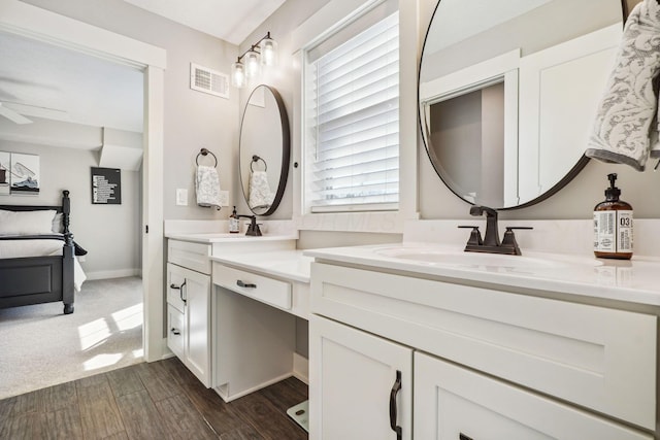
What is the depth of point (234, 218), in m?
2.48
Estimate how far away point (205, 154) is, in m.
2.52
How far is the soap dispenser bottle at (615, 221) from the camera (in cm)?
83.8
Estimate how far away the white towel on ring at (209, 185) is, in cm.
248.6
